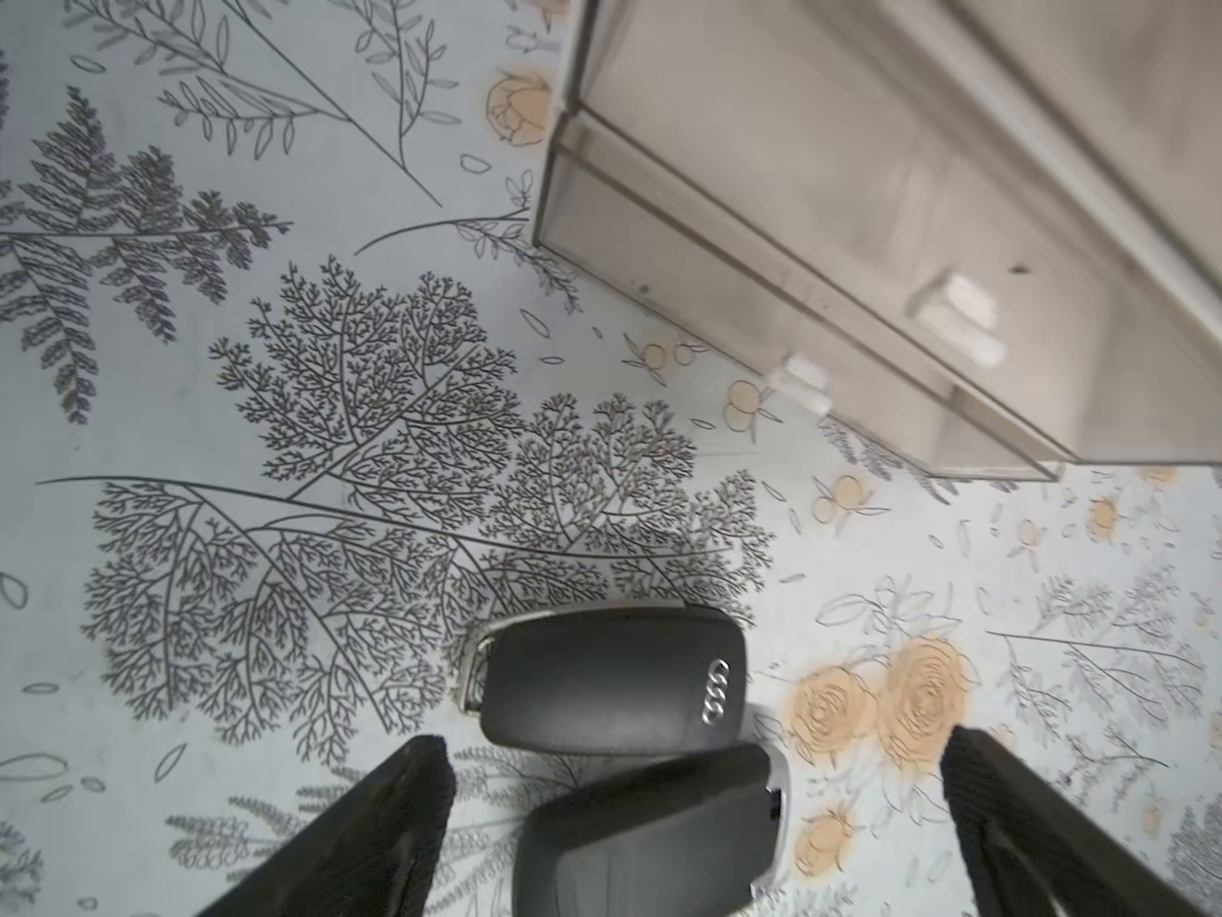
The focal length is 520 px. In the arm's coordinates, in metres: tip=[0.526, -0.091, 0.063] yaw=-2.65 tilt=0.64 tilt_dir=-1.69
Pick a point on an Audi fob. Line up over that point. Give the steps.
Audi fob: pixel (606, 679)
Where the gripper would land: (637, 690)
Offset right in the picture ≈ -0.008 m
Offset up in the picture ≈ 0.003 m
Picture right, in the arm's axes = (cos(yaw), sin(yaw)) = (cos(-2.65), sin(-2.65)) = (-0.882, -0.472)
Picture up, in the arm's axes = (-sin(yaw), cos(yaw)) = (0.472, -0.882)
Move = offset right * picture right + offset up * picture up = -0.008 * (-0.882, -0.472) + 0.003 * (0.472, -0.882) = (0.008, 0.001) m
Goal = tip + move = (0.526, -0.091) + (0.008, 0.001) = (0.534, -0.090) m
Length of the move = sqrt(0.008^2 + 0.001^2) = 0.008 m
Lined up to begin with (within 0.02 m)? 0.008 < 0.02, so yes
